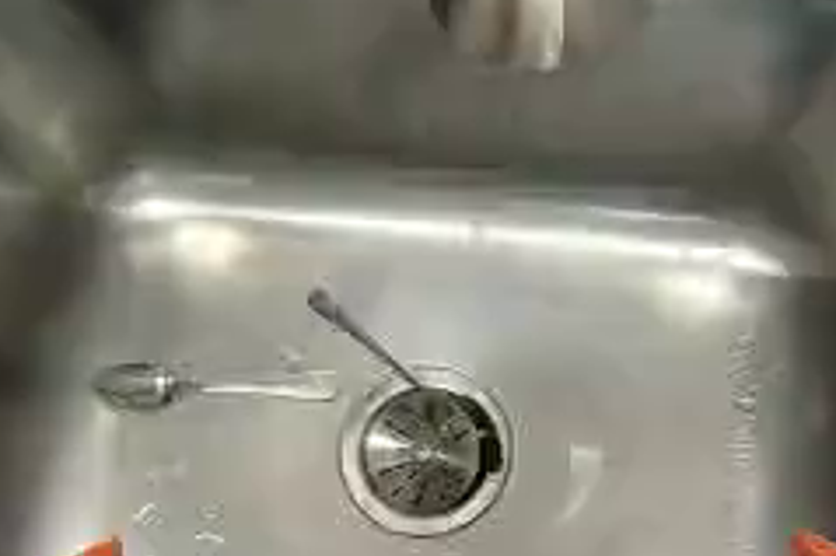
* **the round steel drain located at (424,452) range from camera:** 21.1 inches
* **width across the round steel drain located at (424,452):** 4.1 inches
